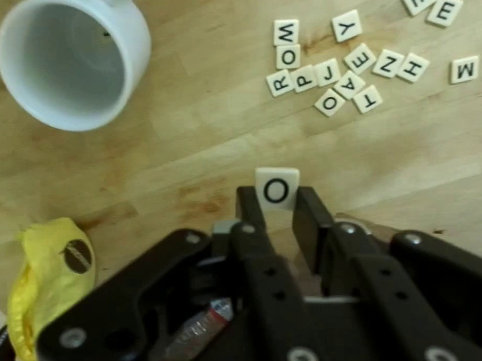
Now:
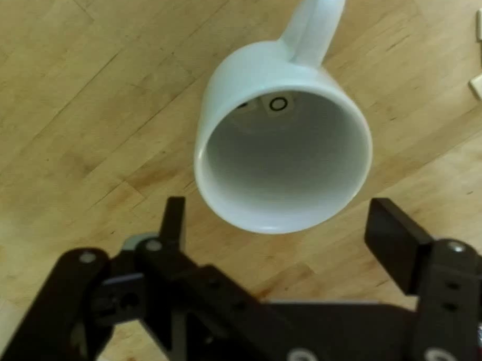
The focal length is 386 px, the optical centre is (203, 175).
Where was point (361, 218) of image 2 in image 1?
[179, 173]
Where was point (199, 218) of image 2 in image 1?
[44, 134]
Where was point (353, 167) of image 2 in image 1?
[119, 90]
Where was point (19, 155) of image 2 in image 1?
out of view
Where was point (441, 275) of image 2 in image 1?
on the gripper
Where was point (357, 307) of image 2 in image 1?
on the gripper
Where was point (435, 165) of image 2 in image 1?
[238, 142]
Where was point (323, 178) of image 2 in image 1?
[109, 101]
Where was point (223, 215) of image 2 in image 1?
[15, 99]
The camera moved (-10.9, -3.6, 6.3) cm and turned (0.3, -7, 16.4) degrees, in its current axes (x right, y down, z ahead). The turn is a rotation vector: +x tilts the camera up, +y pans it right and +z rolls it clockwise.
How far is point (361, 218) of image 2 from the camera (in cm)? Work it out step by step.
Match in image 1: (179, 173)
Lens distortion: small
Corrected for the turn = (179, 173) rotated by (-0.3, 7, -16.4) degrees = (226, 175)
Disparity in x = 226 - 361 = -135 px
Pixels from centre = 226 - 203 = 23 px
Depth = (focal length * move right - pixels from centre * move ahead) / disparity = (386 * (-10.9) - 23 * 6.3) / (-135) = (-4207.4 - 144.9) / (-135) = -4352.3 / (-135) = 32.2 cm
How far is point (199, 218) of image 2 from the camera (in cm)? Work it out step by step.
Match in image 1: (44, 134)
Lens distortion: small
Corrected for the turn = (44, 134) rotated by (-0.3, 7, -16.4) degrees = (92, 176)
Disparity in x = 92 - 199 = -107 px
Pixels from centre = 92 - 203 = -111 px
Depth = (focal length * move right - pixels from centre * move ahead) / disparity = (386 * (-10.9) - (-111) * 6.3) / (-107) = (-4207.4 - (-699.3)) / (-107) = -3508.1 / (-107) = 32.8 cm
